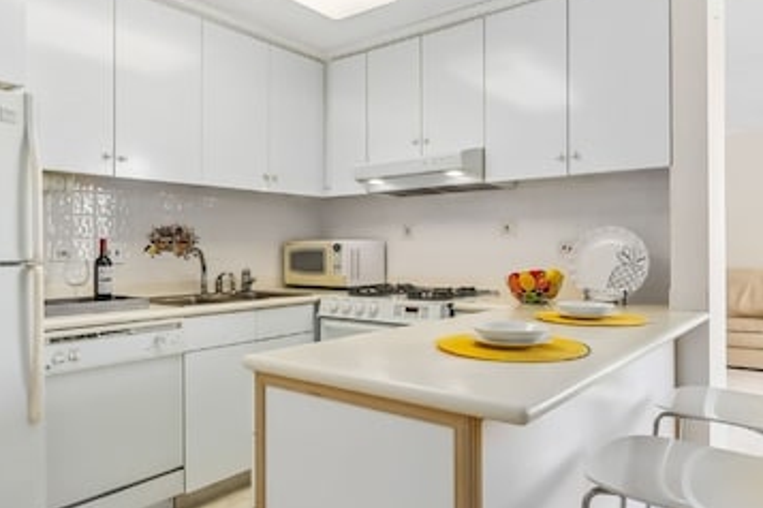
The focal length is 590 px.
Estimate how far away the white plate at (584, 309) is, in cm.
206.6
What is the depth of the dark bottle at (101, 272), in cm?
268.6
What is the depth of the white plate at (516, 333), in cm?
144.9
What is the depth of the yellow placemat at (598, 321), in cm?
204.5
